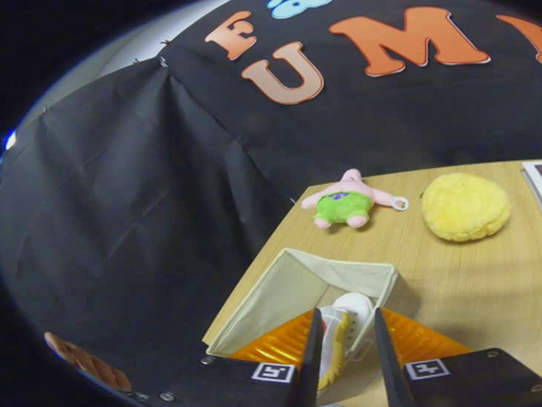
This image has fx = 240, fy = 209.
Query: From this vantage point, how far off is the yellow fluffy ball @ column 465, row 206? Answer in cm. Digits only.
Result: 28.8
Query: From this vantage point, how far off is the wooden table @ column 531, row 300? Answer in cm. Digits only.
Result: 15.7
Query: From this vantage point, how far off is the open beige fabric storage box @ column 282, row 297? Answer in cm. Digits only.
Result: 37.8
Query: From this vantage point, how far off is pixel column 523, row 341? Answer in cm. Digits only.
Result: 12.7
